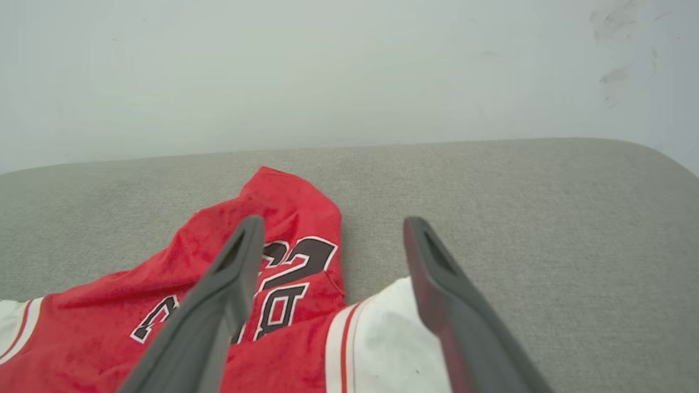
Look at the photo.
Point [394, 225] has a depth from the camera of 331 millimeters.
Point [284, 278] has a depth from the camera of 257 millimeters.
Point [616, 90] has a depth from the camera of 581 millimeters.
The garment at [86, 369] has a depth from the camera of 215 millimeters.
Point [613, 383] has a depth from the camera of 211 millimeters.
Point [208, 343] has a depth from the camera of 65 millimeters.
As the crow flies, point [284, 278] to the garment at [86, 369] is 145 millimeters.
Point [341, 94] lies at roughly 627 millimeters from the camera.
